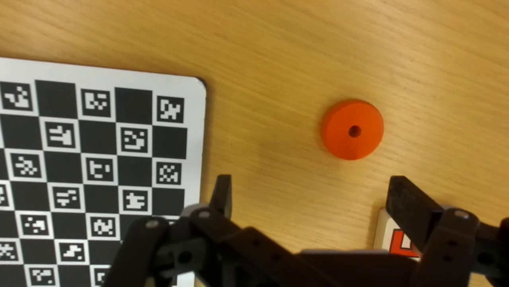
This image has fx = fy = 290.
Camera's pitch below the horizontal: 70°
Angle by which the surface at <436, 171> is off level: 0°
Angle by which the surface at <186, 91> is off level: 3°
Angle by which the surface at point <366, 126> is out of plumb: 85°
